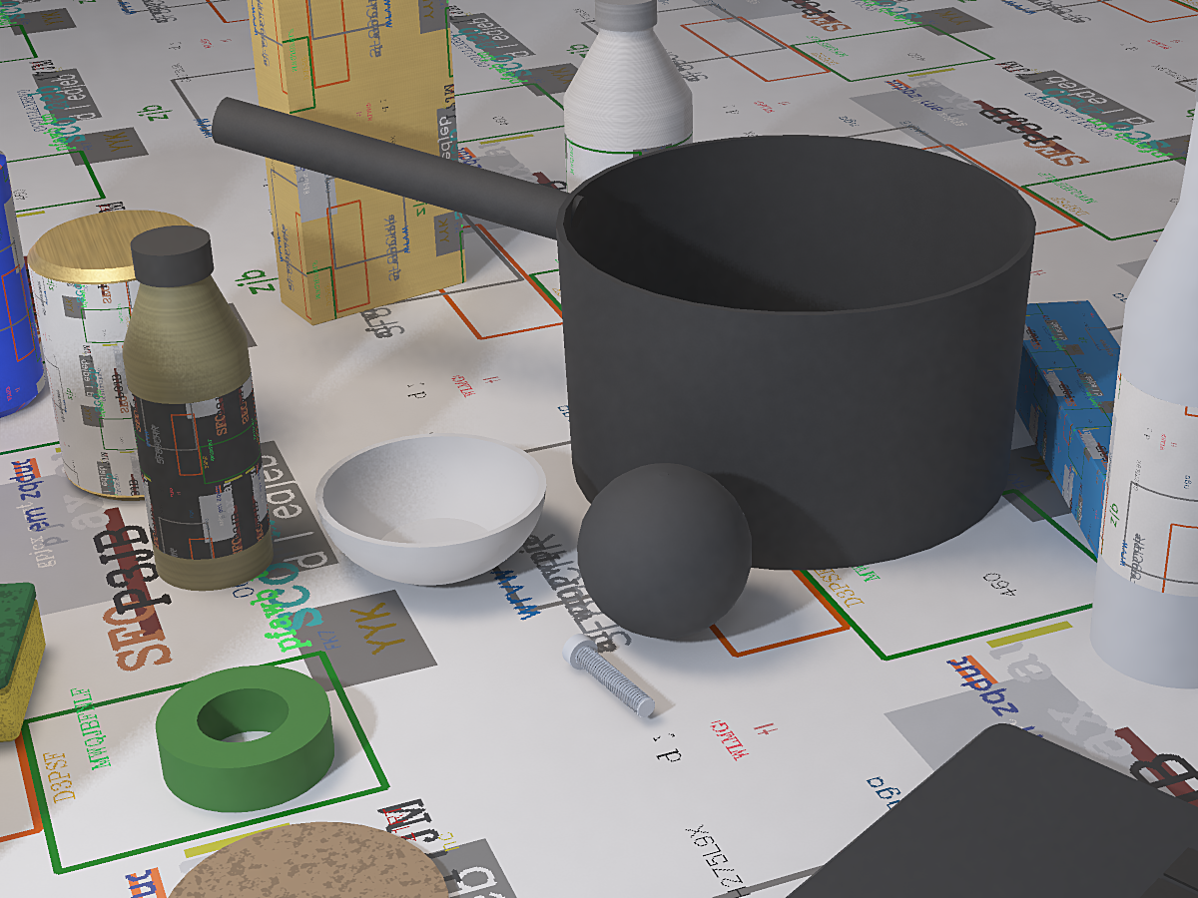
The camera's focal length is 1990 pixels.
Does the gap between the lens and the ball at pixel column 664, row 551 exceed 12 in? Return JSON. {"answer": true}
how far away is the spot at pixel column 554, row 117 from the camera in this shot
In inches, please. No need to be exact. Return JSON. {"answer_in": 51}
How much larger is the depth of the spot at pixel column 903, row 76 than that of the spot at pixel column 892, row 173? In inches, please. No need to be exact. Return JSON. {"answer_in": 17}
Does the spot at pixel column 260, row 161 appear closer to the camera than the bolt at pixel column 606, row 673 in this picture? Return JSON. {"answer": false}
